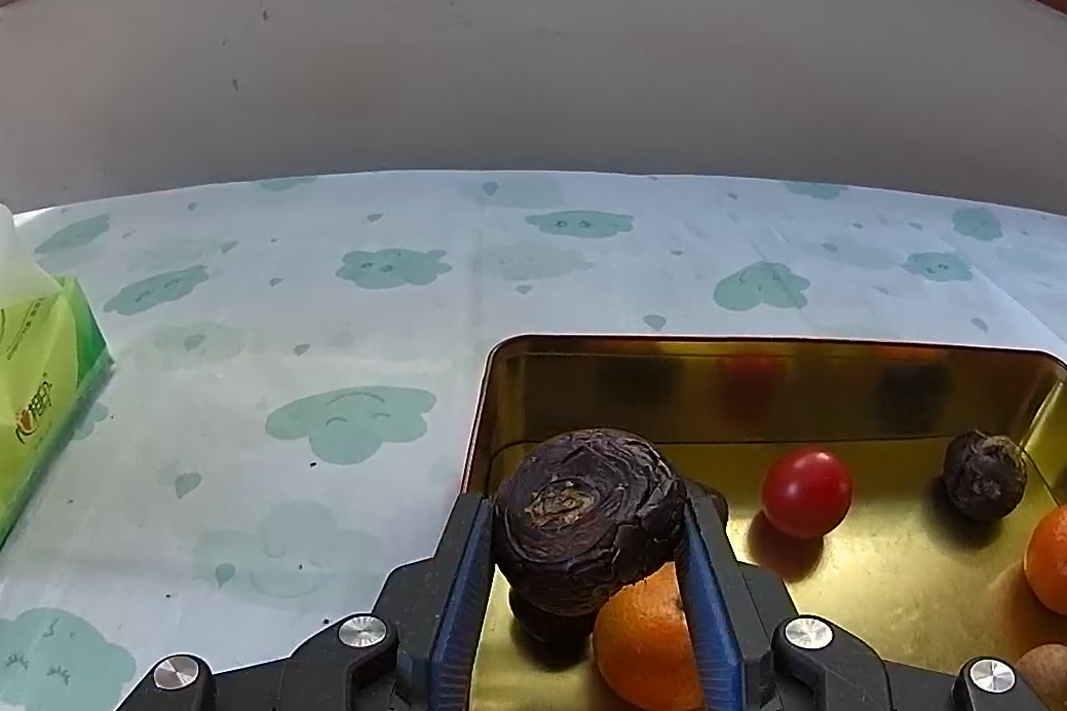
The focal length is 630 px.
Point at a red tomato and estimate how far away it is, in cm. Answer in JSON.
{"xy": [806, 490], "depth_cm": 18.8}
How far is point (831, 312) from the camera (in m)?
0.32
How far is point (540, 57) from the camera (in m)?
0.52
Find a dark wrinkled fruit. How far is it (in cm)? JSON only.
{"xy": [585, 531], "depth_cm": 10.6}
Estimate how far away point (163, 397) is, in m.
0.24
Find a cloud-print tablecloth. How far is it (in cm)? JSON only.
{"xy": [293, 310], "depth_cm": 29.7}
